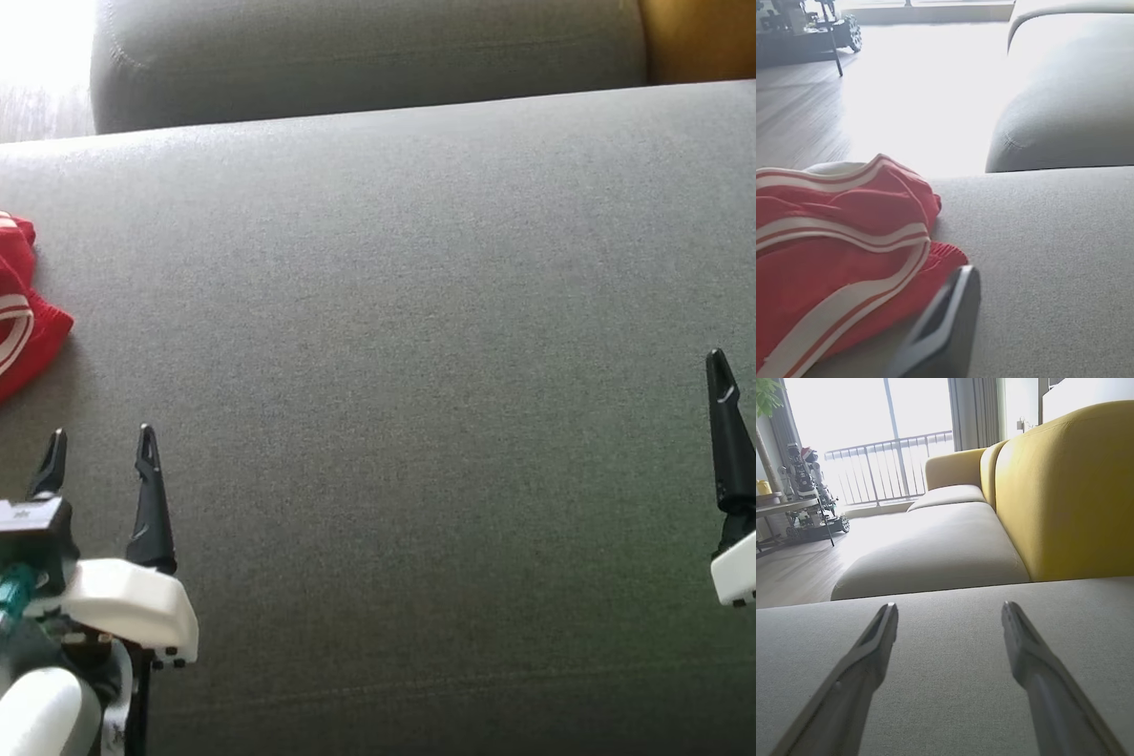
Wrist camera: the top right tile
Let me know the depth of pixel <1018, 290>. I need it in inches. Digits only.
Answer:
12.1
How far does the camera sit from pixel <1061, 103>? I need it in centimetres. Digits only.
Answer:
70.5
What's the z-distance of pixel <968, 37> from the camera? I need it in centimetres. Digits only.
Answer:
293.8
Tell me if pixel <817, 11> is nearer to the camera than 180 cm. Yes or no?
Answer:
No.
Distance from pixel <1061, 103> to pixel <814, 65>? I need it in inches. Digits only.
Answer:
87.9
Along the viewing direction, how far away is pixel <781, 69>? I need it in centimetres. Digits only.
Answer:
267.7
